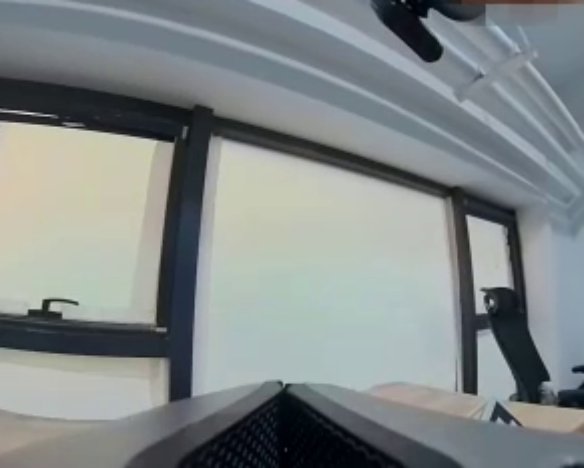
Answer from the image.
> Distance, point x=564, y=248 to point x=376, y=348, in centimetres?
approx. 231.1 cm
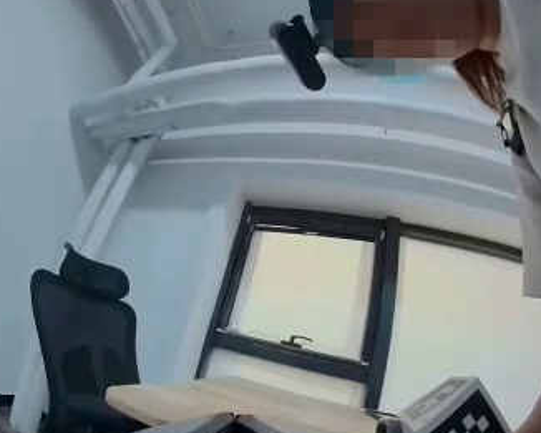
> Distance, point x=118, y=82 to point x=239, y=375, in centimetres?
approx. 238.0 cm
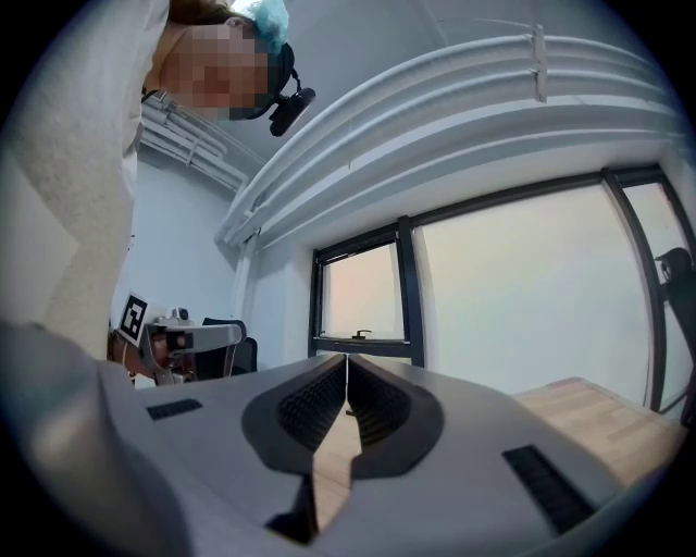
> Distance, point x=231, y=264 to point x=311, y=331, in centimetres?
approx. 145.6 cm
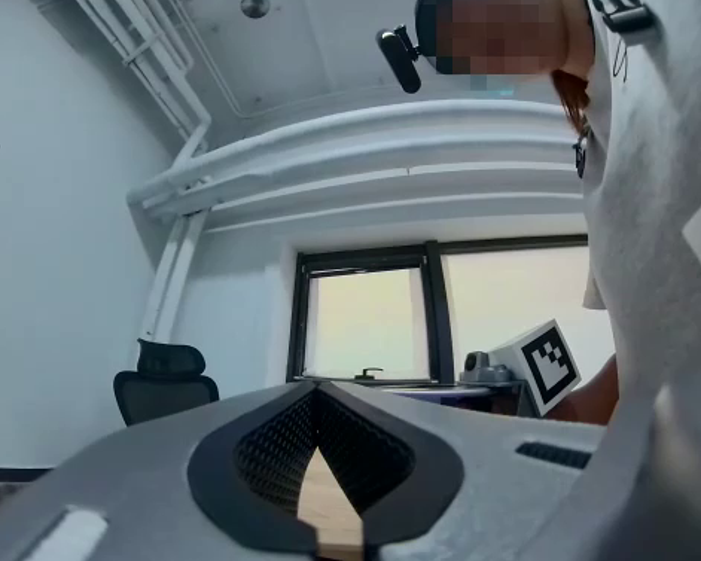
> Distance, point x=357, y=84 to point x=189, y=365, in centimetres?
approx. 247.8 cm
